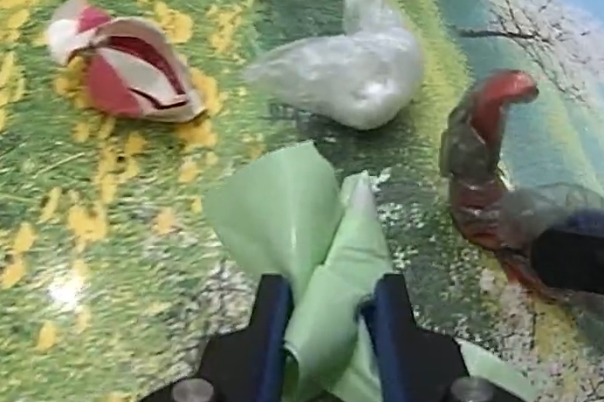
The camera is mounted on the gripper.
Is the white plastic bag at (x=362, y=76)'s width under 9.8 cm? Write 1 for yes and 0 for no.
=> 1
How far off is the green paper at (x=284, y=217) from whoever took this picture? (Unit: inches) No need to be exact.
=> It's 5 in away.
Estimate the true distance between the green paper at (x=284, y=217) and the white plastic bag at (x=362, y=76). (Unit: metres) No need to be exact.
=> approx 0.08 m
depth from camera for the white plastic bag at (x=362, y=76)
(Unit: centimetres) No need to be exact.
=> I'd estimate 19 cm.
